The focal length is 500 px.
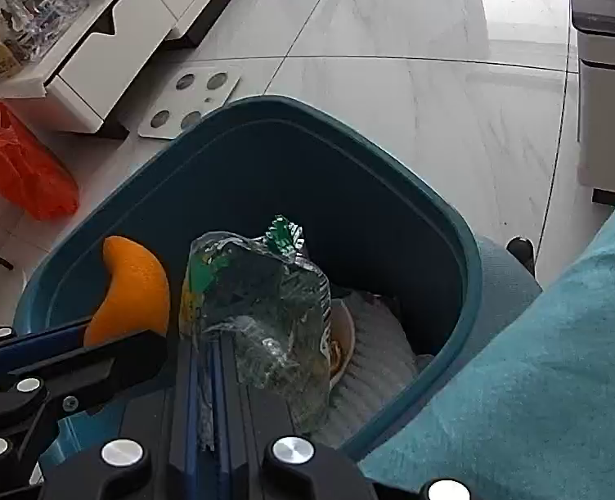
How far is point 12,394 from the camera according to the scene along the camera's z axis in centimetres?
11.7

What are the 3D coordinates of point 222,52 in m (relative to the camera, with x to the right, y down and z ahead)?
(-0.269, -0.662, 1.579)

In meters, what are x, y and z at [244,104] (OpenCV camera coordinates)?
(-0.032, -0.078, 0.259)

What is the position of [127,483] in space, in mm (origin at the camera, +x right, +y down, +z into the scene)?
(-27, 38, 71)

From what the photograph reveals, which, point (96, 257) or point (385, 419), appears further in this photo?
point (96, 257)

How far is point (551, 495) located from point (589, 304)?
0.041 m

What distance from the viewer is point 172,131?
1451 millimetres

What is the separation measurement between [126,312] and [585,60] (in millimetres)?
664

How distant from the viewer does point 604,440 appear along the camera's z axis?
85 mm

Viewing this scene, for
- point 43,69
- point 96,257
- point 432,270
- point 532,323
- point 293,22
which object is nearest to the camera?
point 532,323

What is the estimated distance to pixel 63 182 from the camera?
1.440 m

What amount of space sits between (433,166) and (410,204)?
880 mm

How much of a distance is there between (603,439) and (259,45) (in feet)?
5.230

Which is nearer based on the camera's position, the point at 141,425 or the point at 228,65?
the point at 141,425

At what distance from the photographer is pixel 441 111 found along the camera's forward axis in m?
1.107

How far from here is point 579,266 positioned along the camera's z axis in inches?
4.35

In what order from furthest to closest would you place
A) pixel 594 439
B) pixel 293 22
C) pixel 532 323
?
pixel 293 22
pixel 532 323
pixel 594 439

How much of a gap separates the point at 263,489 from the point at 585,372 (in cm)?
7.0

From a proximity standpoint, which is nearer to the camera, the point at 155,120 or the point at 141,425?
the point at 141,425

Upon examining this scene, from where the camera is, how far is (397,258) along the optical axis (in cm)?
24.5

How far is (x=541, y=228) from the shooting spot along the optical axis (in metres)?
0.880

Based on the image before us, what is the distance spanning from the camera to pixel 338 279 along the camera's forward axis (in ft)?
1.076

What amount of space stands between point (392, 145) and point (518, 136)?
291 millimetres
